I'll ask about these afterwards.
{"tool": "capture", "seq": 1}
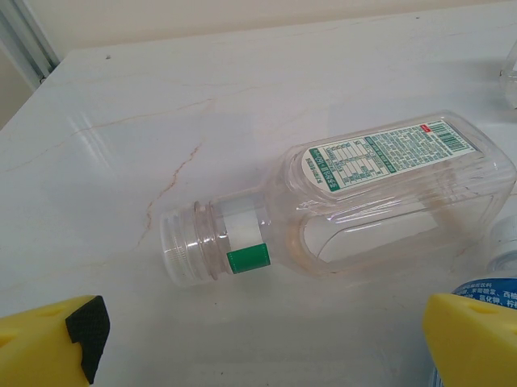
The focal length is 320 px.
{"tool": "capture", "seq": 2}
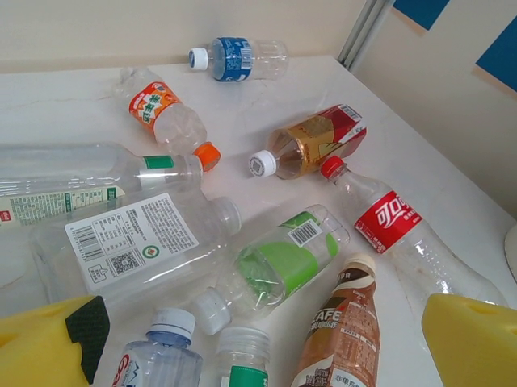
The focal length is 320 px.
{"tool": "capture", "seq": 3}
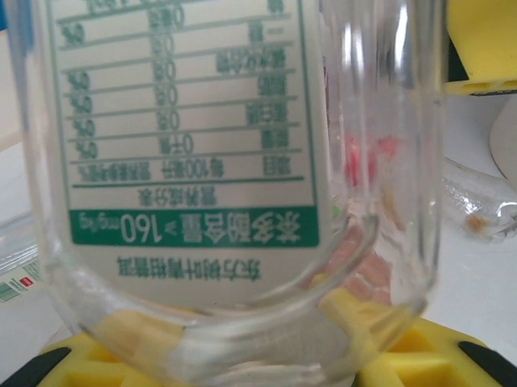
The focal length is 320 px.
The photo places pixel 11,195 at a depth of 378 mm.
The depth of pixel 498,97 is 459 mm.
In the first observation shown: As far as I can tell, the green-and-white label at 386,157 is 144 mm from the camera.
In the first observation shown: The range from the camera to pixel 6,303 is 182 mm.
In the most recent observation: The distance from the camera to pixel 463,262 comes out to 310 mm.
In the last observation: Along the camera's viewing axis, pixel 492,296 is 289 mm out.
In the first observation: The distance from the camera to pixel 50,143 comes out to 283 mm.
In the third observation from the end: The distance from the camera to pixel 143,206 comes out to 220 mm.
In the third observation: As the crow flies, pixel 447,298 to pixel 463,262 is 45 mm.
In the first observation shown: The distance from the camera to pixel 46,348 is 70 mm.
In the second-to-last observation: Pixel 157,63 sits 497 mm from the camera.
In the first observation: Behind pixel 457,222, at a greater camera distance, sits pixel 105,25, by 220 mm.
